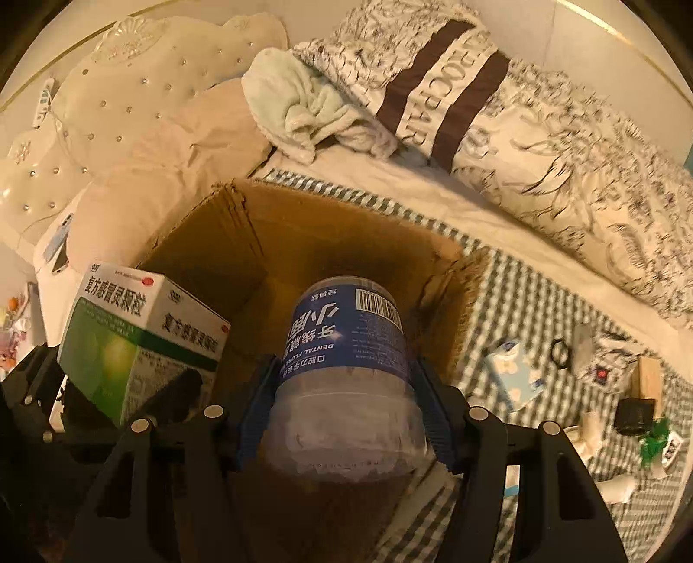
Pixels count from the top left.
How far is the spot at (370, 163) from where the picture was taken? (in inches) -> 18.7 inches
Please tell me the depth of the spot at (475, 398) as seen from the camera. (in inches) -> 9.5 inches
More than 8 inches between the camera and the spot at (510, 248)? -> yes
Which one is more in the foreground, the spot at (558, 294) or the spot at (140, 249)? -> the spot at (140, 249)
